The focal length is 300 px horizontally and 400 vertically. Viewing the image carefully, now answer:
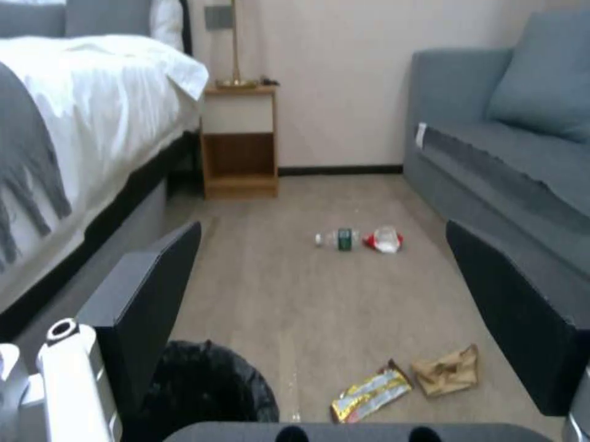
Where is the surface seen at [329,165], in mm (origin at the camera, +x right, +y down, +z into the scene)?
(216, -293, 1999)

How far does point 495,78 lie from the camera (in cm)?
167.4

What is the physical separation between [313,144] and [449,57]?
85.9 cm

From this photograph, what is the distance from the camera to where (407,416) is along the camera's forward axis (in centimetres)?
65.7

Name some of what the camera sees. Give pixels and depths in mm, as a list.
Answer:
- bin (209,384): 405 mm

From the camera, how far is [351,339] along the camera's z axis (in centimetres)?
84.0

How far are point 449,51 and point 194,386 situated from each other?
6.048ft

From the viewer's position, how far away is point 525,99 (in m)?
1.406

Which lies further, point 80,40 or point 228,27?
point 228,27

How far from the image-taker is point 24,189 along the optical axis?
490 mm

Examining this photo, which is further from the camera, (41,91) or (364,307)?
(364,307)

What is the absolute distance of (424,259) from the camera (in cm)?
116.9

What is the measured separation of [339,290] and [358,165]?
1.123 meters

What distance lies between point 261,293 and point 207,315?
181 millimetres

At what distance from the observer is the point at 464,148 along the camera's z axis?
3.924ft

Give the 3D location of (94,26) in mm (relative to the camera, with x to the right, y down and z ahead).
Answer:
(-890, -658, 1320)

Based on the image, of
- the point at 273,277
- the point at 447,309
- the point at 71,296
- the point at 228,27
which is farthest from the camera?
the point at 228,27

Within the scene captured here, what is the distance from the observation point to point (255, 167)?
6.256ft
